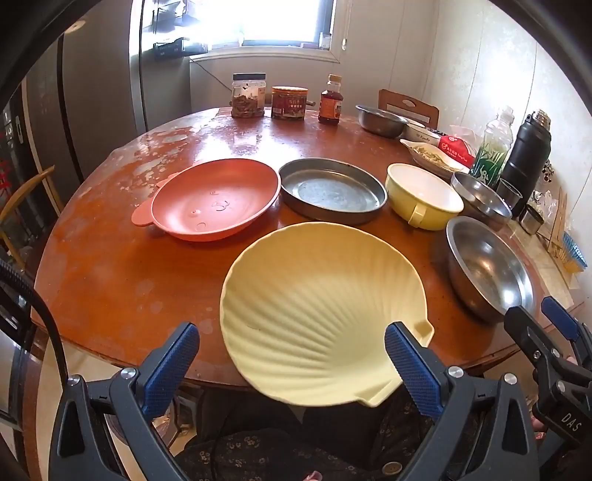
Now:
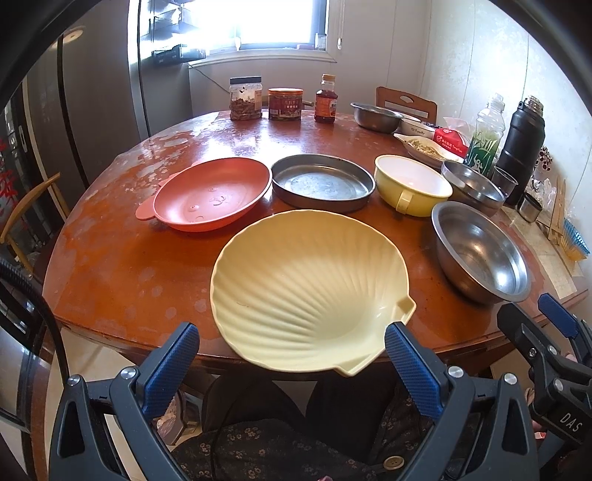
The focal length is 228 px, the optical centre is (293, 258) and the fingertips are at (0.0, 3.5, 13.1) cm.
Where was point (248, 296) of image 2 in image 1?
[260, 318]
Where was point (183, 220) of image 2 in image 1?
[183, 227]
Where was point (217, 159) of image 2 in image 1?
[219, 160]
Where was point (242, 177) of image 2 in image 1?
[247, 180]
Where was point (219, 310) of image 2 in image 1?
[230, 337]
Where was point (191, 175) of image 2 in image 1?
[191, 176]
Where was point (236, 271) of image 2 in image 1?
[246, 290]
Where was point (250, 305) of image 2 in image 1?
[262, 329]
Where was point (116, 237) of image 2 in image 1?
[111, 243]
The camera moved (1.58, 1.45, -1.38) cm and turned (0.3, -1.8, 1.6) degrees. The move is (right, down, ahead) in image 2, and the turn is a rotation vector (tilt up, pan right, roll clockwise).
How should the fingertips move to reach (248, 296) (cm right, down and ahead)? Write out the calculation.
In image 1: (260, 318)
Lens distortion: small
With the camera's turn undone = (260, 318) rotated by (-0.3, 1.8, -1.6) degrees = (269, 320)
Disparity in y = 320 - 296 = 24 px
Pixels from centre = 320 - 258 = 62 px
Depth = (focal length * move down - pixels from centre * move ahead) / disparity = (228 * 1.45 - 62 * (-1.38)) / 24 = (330.6 - (-85.56)) / 24 = 416.16 / 24 = 17.3 cm
Right of the camera = (x - centre x) * depth / focal length = (248 - 293) * 17.3 / 228 = -3.4 cm
Down from the camera = (y - centre y) * depth / focal length = (296 - 258) * 17.3 / 228 = 2.9 cm
Offset = (right, down, depth) - fingertips = (-3.4, 2.9, 17.3) - (0.0, 3.5, 13.1) = (-3.4, -0.6, 4.2) cm
Between the fingers? no
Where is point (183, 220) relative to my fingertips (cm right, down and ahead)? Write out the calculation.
In image 1: (183, 227)
Lens distortion: too large to triangulate
Depth: about 22.7 cm
Right of the camera: about -12.2 cm
Down from the camera: about -4.2 cm
Offset = (right, down, depth) - fingertips = (-12.2, -4.2, 22.7) - (0.0, 3.5, 13.1) = (-12.2, -7.7, 9.6) cm
Between the fingers? no
